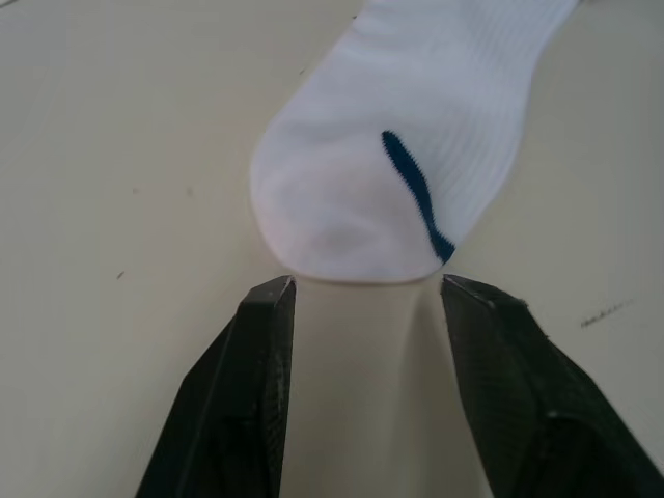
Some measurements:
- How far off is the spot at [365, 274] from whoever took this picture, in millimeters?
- 114 mm
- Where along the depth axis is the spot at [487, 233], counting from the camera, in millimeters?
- 121 mm
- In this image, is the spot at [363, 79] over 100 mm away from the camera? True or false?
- true
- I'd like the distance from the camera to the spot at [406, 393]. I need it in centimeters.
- 9.9 cm
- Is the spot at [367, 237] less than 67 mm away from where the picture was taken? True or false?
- false
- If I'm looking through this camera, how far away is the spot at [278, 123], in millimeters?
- 140 mm
